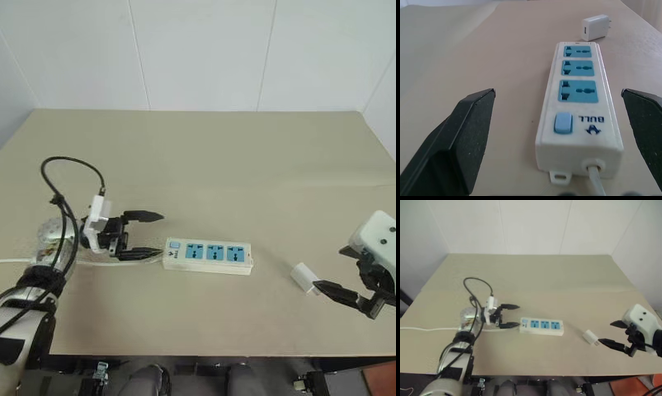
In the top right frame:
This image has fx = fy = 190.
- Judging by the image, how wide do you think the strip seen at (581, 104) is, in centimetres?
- 5.4 cm
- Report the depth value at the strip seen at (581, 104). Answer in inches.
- 5.8 in
